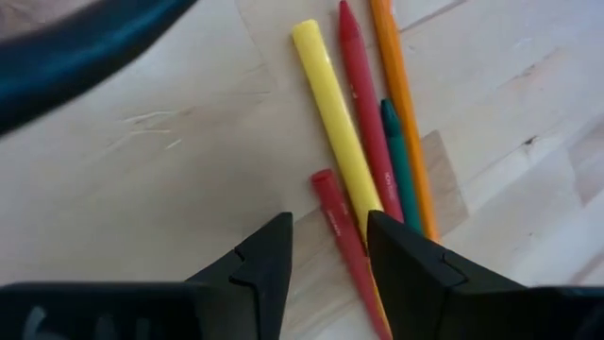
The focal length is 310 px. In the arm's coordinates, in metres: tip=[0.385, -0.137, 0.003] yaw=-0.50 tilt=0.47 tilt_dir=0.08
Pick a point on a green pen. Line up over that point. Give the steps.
Green pen: at (401, 161)
Going straight down, the gripper lands at: (321, 221)
Gap right in the picture ≈ 0.032 m
Gap up in the picture ≈ 0.022 m
Picture right, in the arm's axes = (cos(yaw), sin(yaw)) = (cos(-0.50), sin(-0.50)) = (0.878, -0.479)
Picture up, in the arm's axes = (-sin(yaw), cos(yaw)) = (0.479, 0.878)
Move = gap right * picture right + gap up * picture up = 0.032 * (0.878, -0.479) + 0.022 * (0.479, 0.878) = (0.039, 0.004) m
New position = tip + move = (0.385, -0.137) + (0.039, 0.004) = (0.424, -0.133) m
Distance to move = sqrt(0.039^2 + 0.004^2) = 0.039 m
Lined up before the move (within 0.02 m)? 0.039 >= 0.02, so no
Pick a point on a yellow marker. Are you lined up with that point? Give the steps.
Yellow marker: at (330, 123)
Going straight down, the gripper lands at: (321, 221)
Gap right in the picture ≈ 0.001 m
Gap up in the picture ≈ 0.037 m
Picture right, in the arm's axes = (cos(yaw), sin(yaw)) = (cos(-0.50), sin(-0.50)) = (0.878, -0.479)
Picture up, in the arm's axes = (-sin(yaw), cos(yaw)) = (0.479, 0.878)
Move = gap right * picture right + gap up * picture up = 0.001 * (0.878, -0.479) + 0.037 * (0.479, 0.878) = (0.019, 0.032) m
New position = tip + move = (0.385, -0.137) + (0.019, 0.032) = (0.404, -0.105) m
Distance to move = sqrt(0.019^2 + 0.032^2) = 0.037 m
Lined up (within 0.02 m)? 0.037 >= 0.02, so no
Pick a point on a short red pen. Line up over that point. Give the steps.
Short red pen: at (330, 221)
Going straight down, the gripper lands at: (321, 221)
Gap right in the picture ≈ 0.004 m
Gap up in the picture ≈ 0.000 m
Picture right, in the arm's axes = (cos(yaw), sin(yaw)) = (cos(-0.50), sin(-0.50)) = (0.878, -0.479)
Picture up, in the arm's axes = (-sin(yaw), cos(yaw)) = (0.479, 0.878)
Move = gap right * picture right + gap up * picture up = 0.004 * (0.878, -0.479) + 0.000 * (0.479, 0.878) = (0.004, -0.002) m
New position = tip + move = (0.385, -0.137) + (0.004, -0.002) = (0.389, -0.139) m
Distance to move = sqrt(0.004^2 + (-0.002)^2) = 0.004 m
Lined up before the move (within 0.02 m)? 0.004 < 0.02, so yes
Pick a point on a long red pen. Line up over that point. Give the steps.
Long red pen: at (363, 114)
Going straight down, the gripper lands at: (321, 221)
Gap right in the picture ≈ 0.016 m
Gap up in the picture ≈ 0.040 m
Picture right, in the arm's axes = (cos(yaw), sin(yaw)) = (cos(-0.50), sin(-0.50)) = (0.878, -0.479)
Picture up, in the arm's axes = (-sin(yaw), cos(yaw)) = (0.479, 0.878)
Move = gap right * picture right + gap up * picture up = 0.016 * (0.878, -0.479) + 0.040 * (0.479, 0.878) = (0.033, 0.027) m
New position = tip + move = (0.385, -0.137) + (0.033, 0.027) = (0.418, -0.110) m
Distance to move = sqrt(0.033^2 + 0.027^2) = 0.043 m
Lined up before the move (within 0.02 m)? 0.043 >= 0.02, so no
